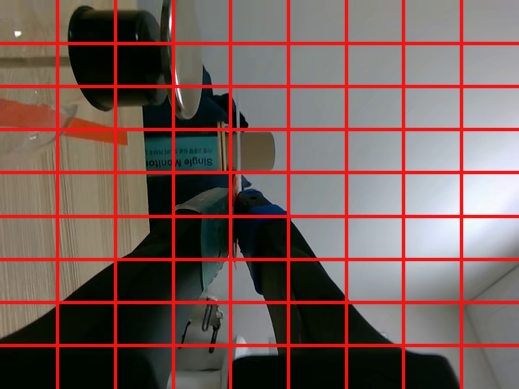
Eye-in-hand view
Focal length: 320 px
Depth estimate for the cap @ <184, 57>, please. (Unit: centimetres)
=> approx. 12 centimetres
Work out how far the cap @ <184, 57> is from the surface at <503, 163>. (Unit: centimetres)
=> approx. 152 centimetres
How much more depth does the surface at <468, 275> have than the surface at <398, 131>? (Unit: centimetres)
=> approx. 90 centimetres
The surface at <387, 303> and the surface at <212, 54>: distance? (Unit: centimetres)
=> approx. 222 centimetres
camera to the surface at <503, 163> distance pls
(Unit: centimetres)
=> approx. 127 centimetres
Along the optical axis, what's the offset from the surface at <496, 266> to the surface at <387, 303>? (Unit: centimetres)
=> approx. 46 centimetres
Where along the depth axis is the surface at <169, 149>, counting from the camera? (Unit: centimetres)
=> approx. 56 centimetres
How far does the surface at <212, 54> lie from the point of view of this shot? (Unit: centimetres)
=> approx. 93 centimetres
